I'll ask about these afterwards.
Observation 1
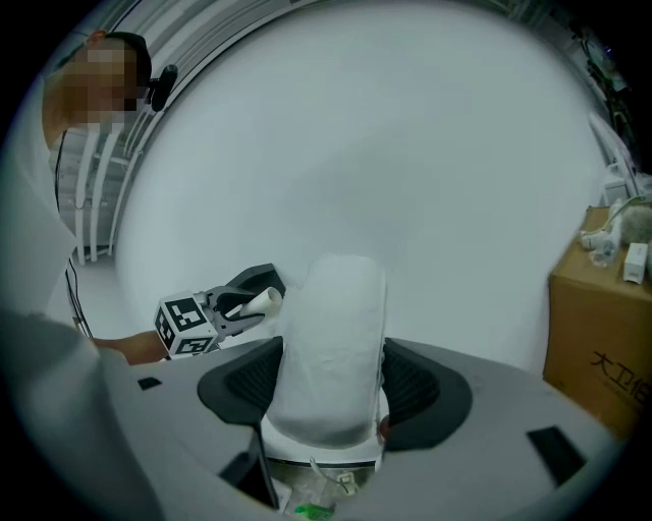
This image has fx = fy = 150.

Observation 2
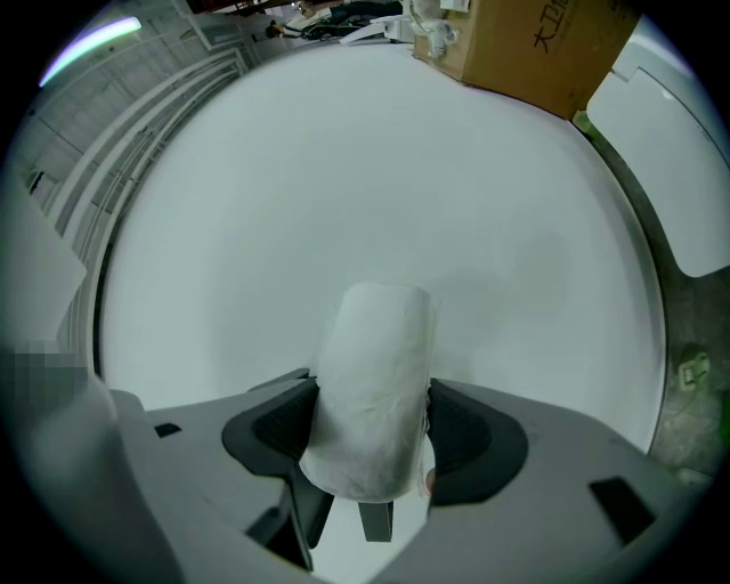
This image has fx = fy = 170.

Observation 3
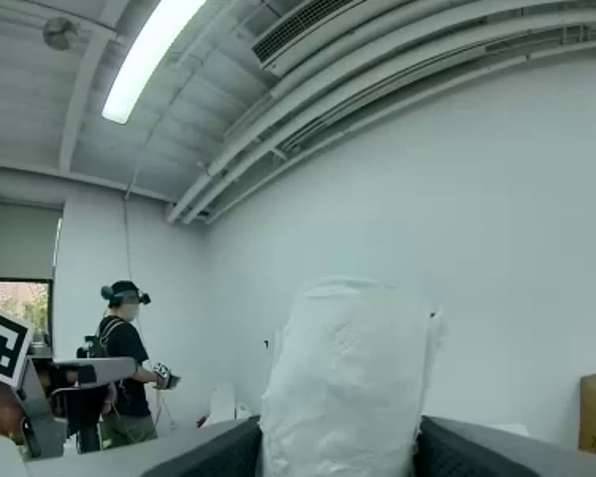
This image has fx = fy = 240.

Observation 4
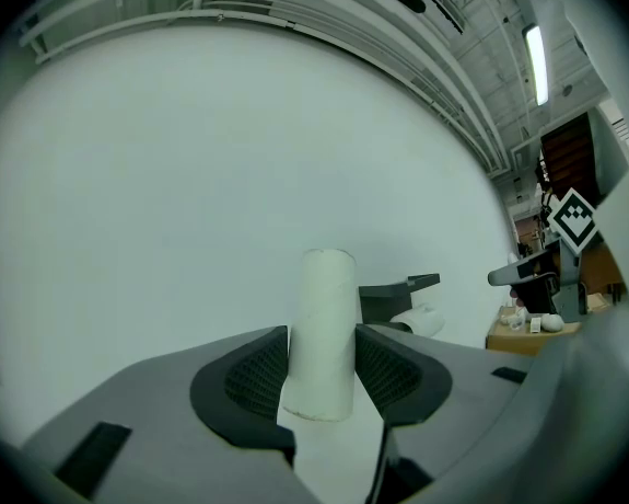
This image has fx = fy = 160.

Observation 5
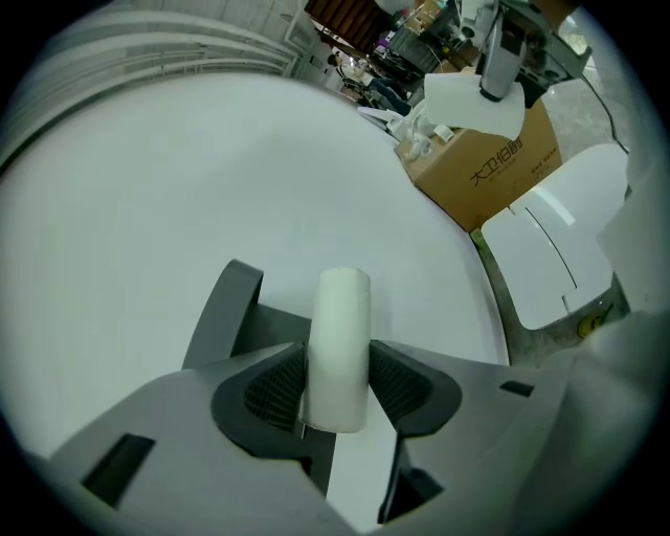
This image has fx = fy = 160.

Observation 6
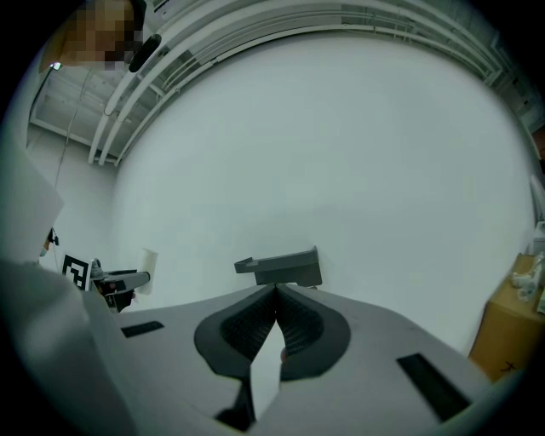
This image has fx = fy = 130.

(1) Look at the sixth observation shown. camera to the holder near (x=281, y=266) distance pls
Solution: About 22.5 cm.
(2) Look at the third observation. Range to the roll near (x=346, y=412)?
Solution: About 7.7 cm.
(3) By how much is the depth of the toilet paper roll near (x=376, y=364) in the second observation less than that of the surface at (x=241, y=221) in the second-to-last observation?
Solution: 10.1 cm.
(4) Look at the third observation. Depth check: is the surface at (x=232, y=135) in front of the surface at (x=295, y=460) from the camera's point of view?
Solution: No.
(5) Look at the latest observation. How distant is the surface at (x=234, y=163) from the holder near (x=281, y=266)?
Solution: About 35.8 cm.
